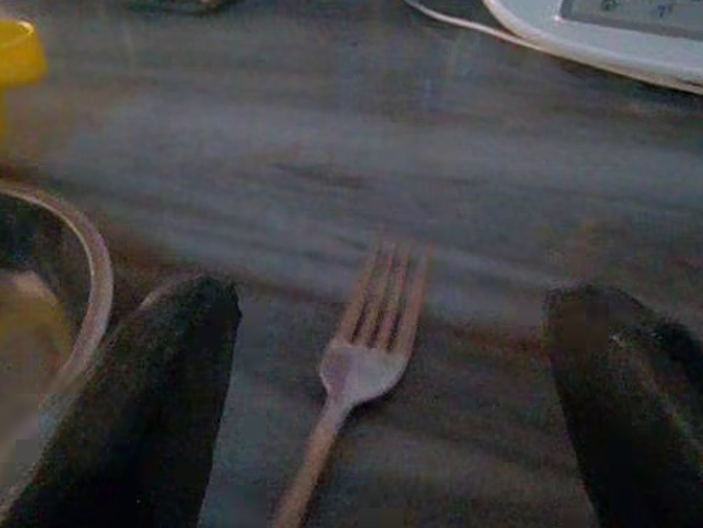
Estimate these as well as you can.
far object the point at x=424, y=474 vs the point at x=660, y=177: The point at x=660, y=177
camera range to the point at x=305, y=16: 38 cm
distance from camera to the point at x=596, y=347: 8 cm
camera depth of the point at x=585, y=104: 26 cm
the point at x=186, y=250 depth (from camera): 19 cm
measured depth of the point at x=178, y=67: 33 cm
